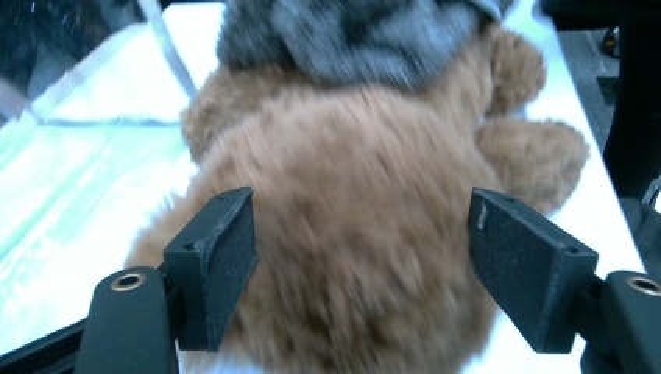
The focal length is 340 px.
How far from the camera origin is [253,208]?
0.329ft

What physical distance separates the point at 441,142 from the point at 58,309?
0.810ft

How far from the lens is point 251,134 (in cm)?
11.6

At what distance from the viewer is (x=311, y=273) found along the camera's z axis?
0.308 feet

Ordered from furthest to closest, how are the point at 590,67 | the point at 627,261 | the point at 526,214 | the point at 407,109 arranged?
the point at 590,67 → the point at 627,261 → the point at 407,109 → the point at 526,214

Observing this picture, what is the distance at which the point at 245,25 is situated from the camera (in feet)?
0.491

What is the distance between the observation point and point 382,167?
0.103 m

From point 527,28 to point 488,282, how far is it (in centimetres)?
34.1

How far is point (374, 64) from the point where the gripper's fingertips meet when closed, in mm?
66

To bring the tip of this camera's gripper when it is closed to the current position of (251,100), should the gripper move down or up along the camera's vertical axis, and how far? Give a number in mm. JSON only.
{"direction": "up", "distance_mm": 46}

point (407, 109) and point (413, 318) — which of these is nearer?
point (413, 318)

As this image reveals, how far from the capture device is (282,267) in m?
0.096

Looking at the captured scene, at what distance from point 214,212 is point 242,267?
0.053ft

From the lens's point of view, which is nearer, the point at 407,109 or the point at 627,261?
the point at 407,109

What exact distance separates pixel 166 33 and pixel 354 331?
22.2 centimetres

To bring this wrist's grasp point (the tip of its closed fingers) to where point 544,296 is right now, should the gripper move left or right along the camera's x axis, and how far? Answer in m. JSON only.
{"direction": "right", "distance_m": 0.035}

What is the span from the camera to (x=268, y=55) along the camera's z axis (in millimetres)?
151

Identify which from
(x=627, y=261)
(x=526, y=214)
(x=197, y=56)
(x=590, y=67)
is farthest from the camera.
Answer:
(x=590, y=67)

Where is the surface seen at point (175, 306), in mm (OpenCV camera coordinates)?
(-30, 23, 64)

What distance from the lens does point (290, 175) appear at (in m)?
0.101

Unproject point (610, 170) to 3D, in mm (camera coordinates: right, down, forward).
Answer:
(358, -21, 430)

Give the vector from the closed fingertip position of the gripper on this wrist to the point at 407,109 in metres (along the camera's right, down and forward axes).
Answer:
(0.017, -0.034, 0.003)

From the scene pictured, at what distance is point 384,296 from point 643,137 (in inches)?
18.08

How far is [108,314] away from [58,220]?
26.5 centimetres

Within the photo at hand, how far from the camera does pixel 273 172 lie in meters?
0.103

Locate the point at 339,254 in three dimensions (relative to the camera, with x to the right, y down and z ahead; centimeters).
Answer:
(0.2, 1.9, 9.4)
